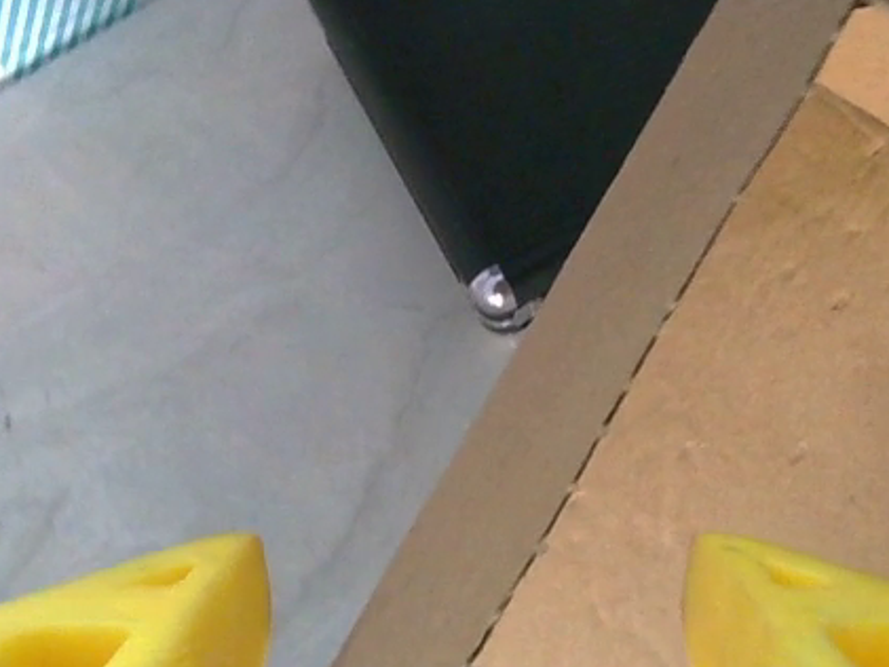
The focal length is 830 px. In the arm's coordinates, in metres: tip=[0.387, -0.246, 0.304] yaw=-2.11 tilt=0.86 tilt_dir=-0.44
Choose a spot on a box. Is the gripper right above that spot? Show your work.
Box: pixel (790, 347)
Going straight down, the gripper lands at: (497, 587)
Error right in the picture ~ 0.055 m
Error up in the picture ~ 0.044 m
Picture right, in the arm's axes = (cos(yaw), sin(yaw)) = (cos(-2.11), sin(-2.11)) = (-0.513, -0.858)
Picture up, in the arm's axes = (-sin(yaw), cos(yaw)) = (0.858, -0.513)
Move = error right * picture right + error up * picture up = 0.055 * (-0.513, -0.858) + 0.044 * (0.858, -0.513) = (0.010, -0.070) m
New position = tip + move = (0.387, -0.246) + (0.010, -0.070) = (0.397, -0.316) m
Distance to move = sqrt(0.010**2 + (-0.070)**2) = 0.071 m
Lined up (within 0.02 m)? 0.071 >= 0.02, so no
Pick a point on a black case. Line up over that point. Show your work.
Black case: pixel (514, 22)
Going straight down, the gripper lands at: (497, 587)
Error right in the picture ~ -0.004 m
Error up in the picture ~ 0.244 m
Picture right, in the arm's axes = (cos(yaw), sin(yaw)) = (cos(-2.11), sin(-2.11)) = (-0.513, -0.858)
Picture up, in the arm's axes = (-sin(yaw), cos(yaw)) = (0.858, -0.513)
Move = error right * picture right + error up * picture up = -0.004 * (-0.513, -0.858) + 0.244 * (0.858, -0.513) = (0.211, -0.122) m
New position = tip + move = (0.387, -0.246) + (0.211, -0.122) = (0.598, -0.368) m
Distance to move = sqrt(0.211**2 + (-0.122)**2) = 0.244 m
Already lined up (within 0.02 m)? 0.244 >= 0.02, so no
